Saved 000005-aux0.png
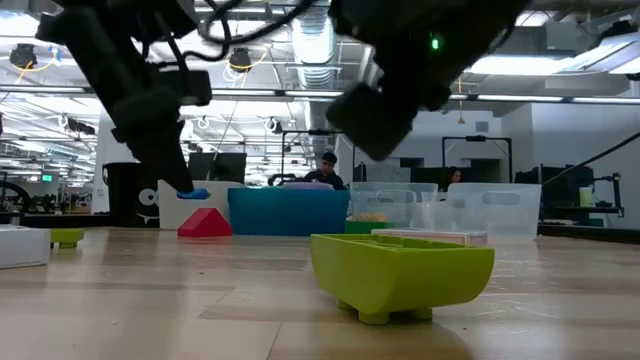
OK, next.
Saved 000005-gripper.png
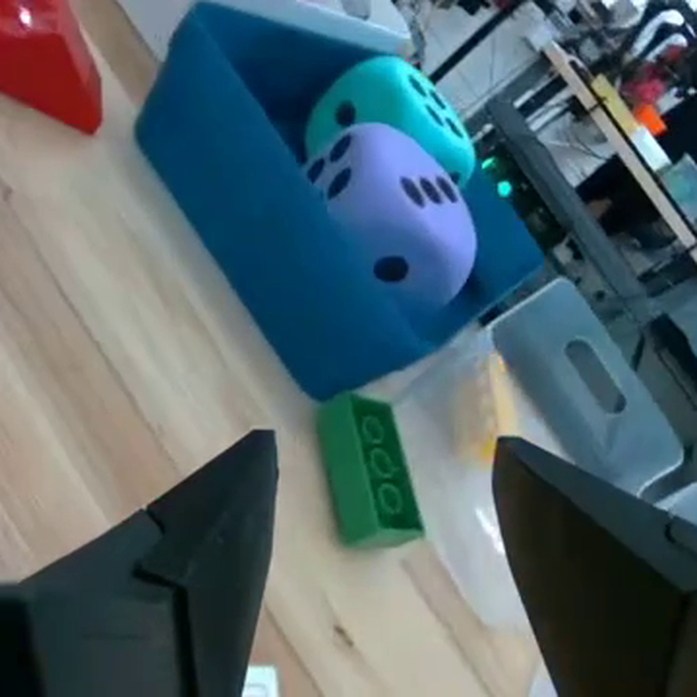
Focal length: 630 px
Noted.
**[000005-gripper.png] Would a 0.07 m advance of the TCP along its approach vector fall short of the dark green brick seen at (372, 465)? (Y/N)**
Y.

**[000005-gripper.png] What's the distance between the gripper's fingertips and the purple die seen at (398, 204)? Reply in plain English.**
About 0.191 m.

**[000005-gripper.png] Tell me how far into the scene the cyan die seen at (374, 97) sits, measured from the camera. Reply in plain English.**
0.377 m from the camera.

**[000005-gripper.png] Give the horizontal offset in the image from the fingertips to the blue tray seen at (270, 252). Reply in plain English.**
It's 0.036 m left.

